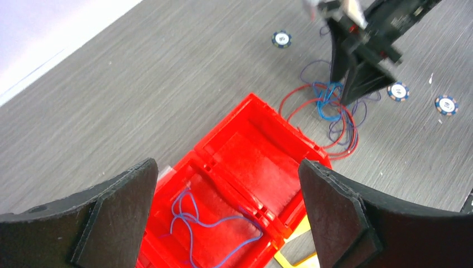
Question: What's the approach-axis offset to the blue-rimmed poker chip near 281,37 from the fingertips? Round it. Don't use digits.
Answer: thirty-eight centimetres

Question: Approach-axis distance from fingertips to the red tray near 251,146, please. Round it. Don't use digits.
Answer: seventeen centimetres

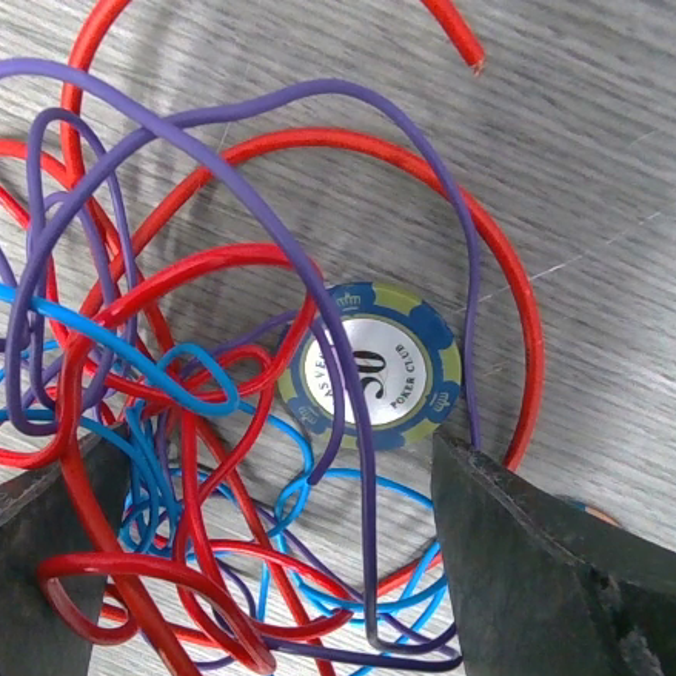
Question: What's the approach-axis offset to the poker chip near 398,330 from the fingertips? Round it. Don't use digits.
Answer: one centimetre

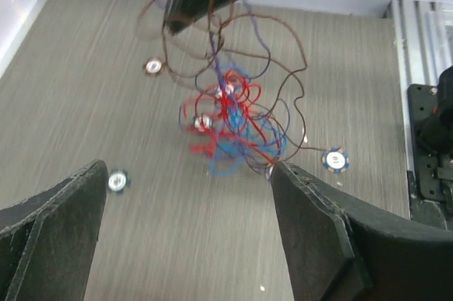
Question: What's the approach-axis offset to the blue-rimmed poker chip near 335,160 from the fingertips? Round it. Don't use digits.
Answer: twenty-one centimetres

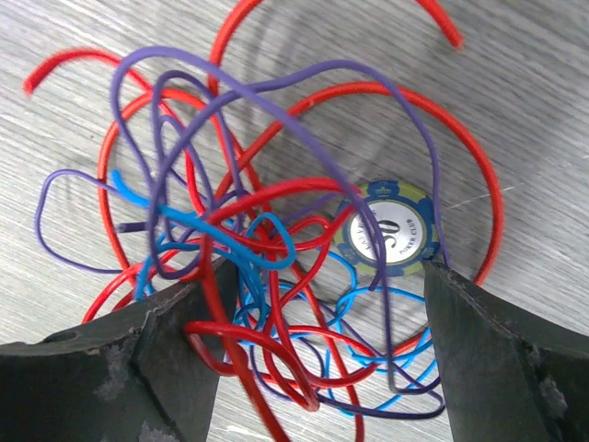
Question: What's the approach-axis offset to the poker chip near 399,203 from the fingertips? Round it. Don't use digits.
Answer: one centimetre

